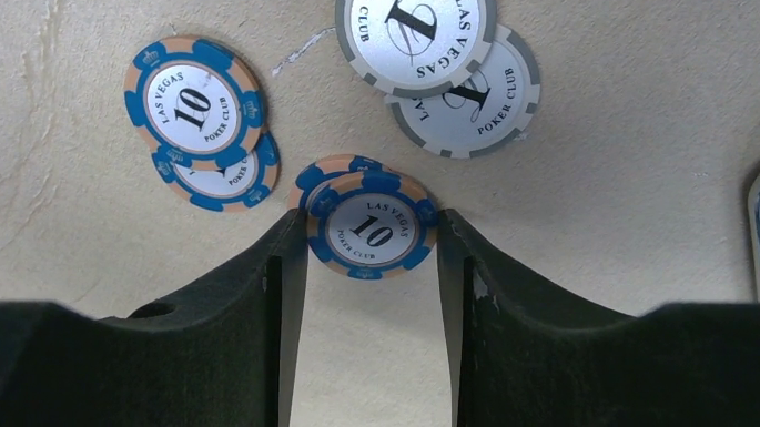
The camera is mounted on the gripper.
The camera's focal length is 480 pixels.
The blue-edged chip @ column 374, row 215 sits 0.2 centimeters from the gripper's fingertips.
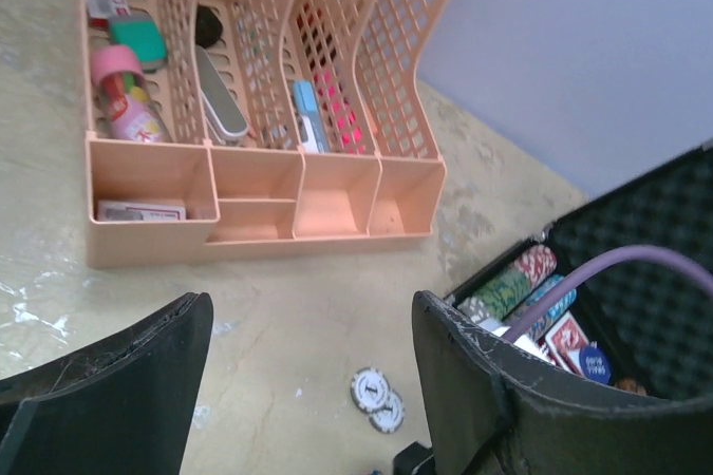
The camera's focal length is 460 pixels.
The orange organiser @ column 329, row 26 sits 42.5 centimeters from the gripper's fingertips.
